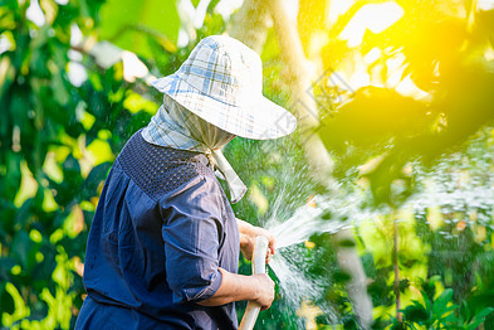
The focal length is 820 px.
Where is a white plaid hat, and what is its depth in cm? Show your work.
Position in the image: (228, 90)
Endpoints: (185, 61), (290, 132)
Apparent span = sqrt((290 - 185)^2 + (132 - 61)^2) = 127 px
True span ≈ 31.9 cm
Distance from the camera = focal length * true span / apparent span = 820 * 31.9 / 127 = 206.0 cm
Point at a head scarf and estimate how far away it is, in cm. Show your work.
Position in the image: (194, 140)
Endpoints: (157, 111), (245, 187)
Apparent span = sqrt((245 - 157)^2 + (187 - 111)^2) = 116 px
True span ≈ 29.0 cm
Distance from the camera = focal length * true span / apparent span = 820 * 29.0 / 116 = 205.0 cm
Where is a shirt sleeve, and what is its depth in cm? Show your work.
Position in the image: (192, 239)
Endpoints: (191, 301), (195, 176)
Apparent span = sqrt((195 - 191)^2 + (301 - 176)^2) = 125 px
True span ≈ 29.1 cm
Distance from the camera = focal length * true span / apparent span = 820 * 29.1 / 125 = 190.9 cm
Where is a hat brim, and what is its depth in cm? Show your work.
Position in the image: (229, 113)
Endpoints: (152, 85), (293, 130)
Apparent span = sqrt((293 - 152)^2 + (130 - 85)^2) = 148 px
True span ≈ 36.6 cm
Distance from the camera = focal length * true span / apparent span = 820 * 36.6 / 148 = 202.8 cm
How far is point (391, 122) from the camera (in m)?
1.291
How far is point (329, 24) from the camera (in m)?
2.971
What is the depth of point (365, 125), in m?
1.277
